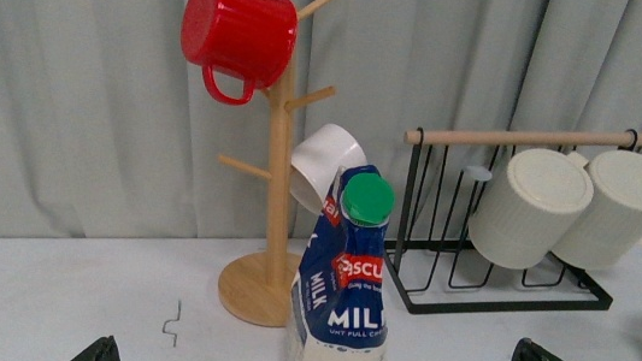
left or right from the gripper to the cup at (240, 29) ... Left.
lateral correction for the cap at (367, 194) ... Right.
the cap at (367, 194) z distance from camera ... 28.3 cm.
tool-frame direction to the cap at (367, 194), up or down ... Down.
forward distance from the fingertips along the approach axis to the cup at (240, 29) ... 29.8 cm.
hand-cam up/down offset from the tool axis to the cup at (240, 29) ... 2.9 cm up.
